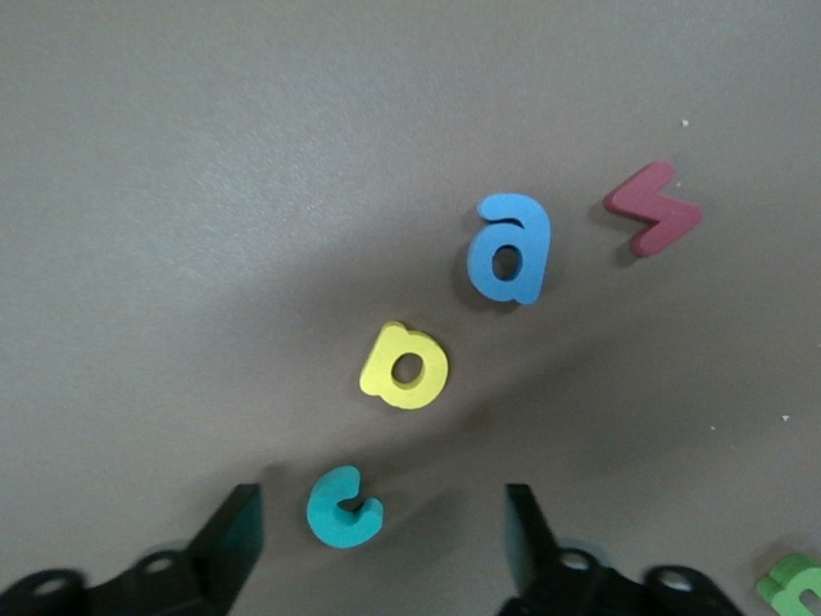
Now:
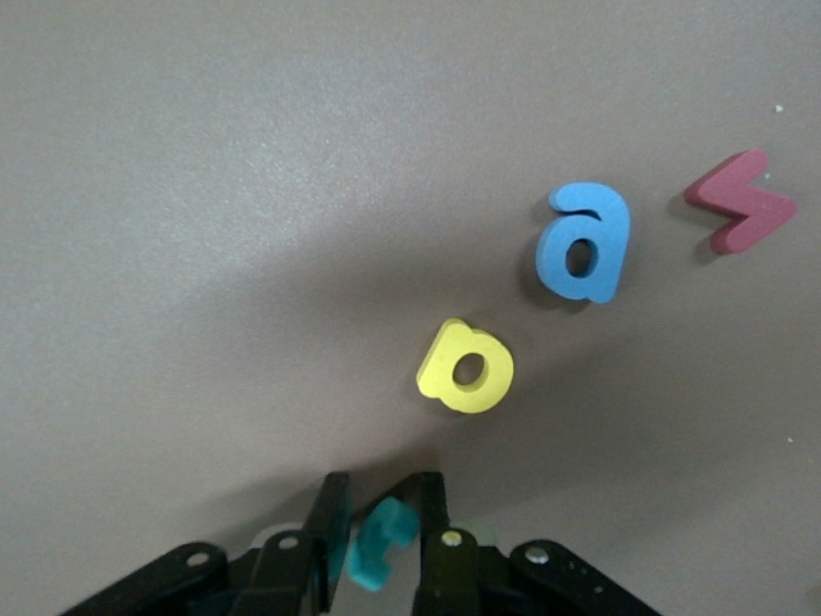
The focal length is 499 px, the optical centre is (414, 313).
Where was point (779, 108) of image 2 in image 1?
[686, 123]
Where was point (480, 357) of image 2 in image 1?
[417, 356]
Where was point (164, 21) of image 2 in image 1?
[114, 51]
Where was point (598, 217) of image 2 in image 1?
[521, 225]
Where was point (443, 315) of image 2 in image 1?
[383, 317]
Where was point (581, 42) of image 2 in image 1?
[502, 65]
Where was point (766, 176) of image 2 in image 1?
[677, 185]
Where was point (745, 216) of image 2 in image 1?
[657, 221]
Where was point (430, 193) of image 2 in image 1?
[366, 205]
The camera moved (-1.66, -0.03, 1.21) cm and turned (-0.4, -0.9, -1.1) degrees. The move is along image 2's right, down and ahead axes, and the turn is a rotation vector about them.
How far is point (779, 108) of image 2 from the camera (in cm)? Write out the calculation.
Same point in image 1: (686, 123)
Lens distortion: small
Without the rotation = (686, 123) rotated by (0.4, 0.9, 1.1) degrees = (701, 123)
Shift in x = 701 − 779 = -78 px
Pixels from centre = 701 − 414 = 287 px
Depth = (focal length × move right − pixels from centre × move ahead) ÷ shift = (499 × (-1.66) − 287 × 1.21) ÷ (-78) = (-828.34 − 347.27) ÷ (-78) = -1175.61 ÷ (-78) = 15.1 cm
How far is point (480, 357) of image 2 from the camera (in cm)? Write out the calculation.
Same point in image 1: (417, 356)
Lens distortion: small
Without the rotation = (417, 356) rotated by (0.4, 0.9, 1.1) degrees = (424, 353)
Shift in x = 424 − 480 = -56 px
Pixels from centre = 424 − 414 = 10 px
Depth = (focal length × move right − pixels from centre × move ahead) ÷ shift = (499 × (-1.66) − 10 × 1.21) ÷ (-56) = (-828.34 − 12.1) ÷ (-56) = -840.44 ÷ (-56) = 15.0 cm
